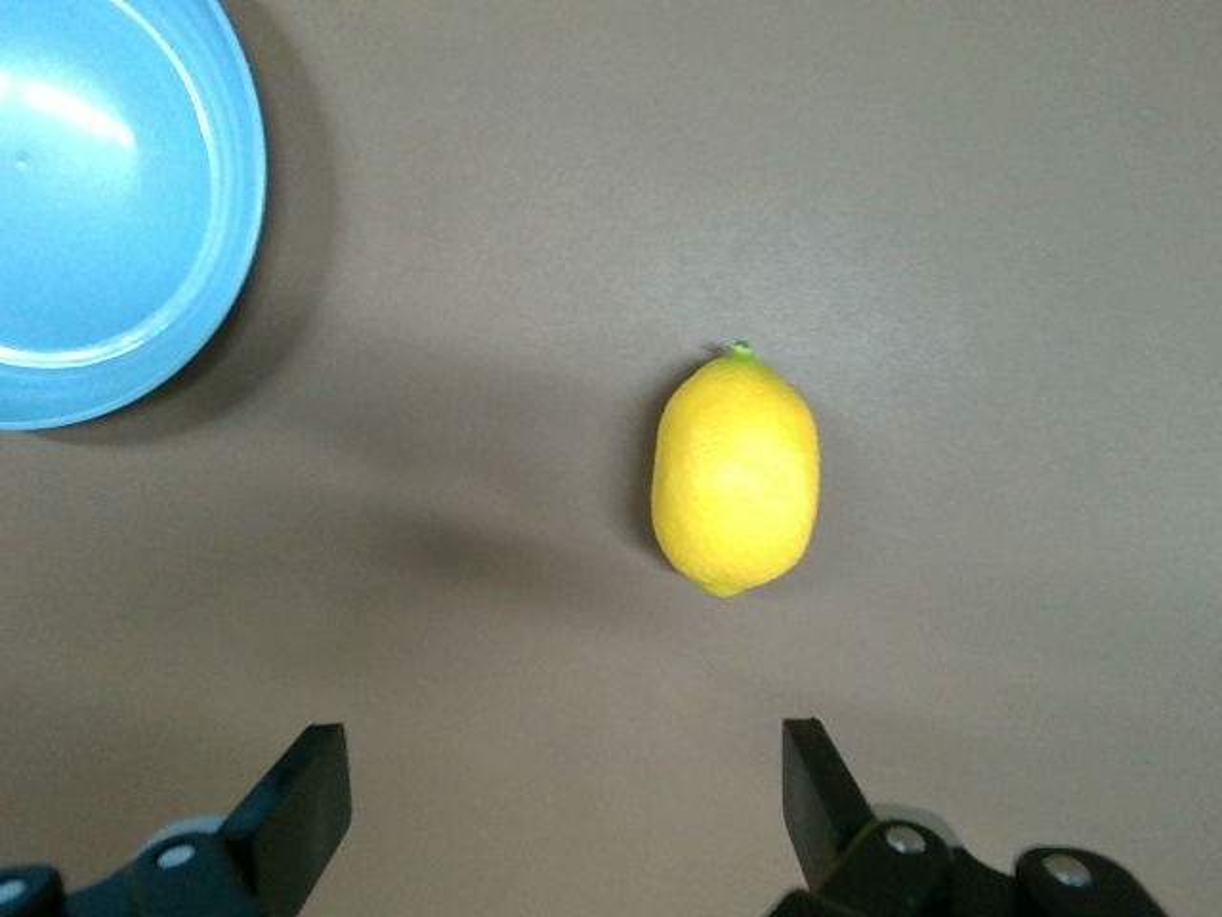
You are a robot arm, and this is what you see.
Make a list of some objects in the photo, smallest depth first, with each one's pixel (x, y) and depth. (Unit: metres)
- yellow lemon: [736, 484]; 0.246 m
- blue plate: [134, 159]; 0.274 m

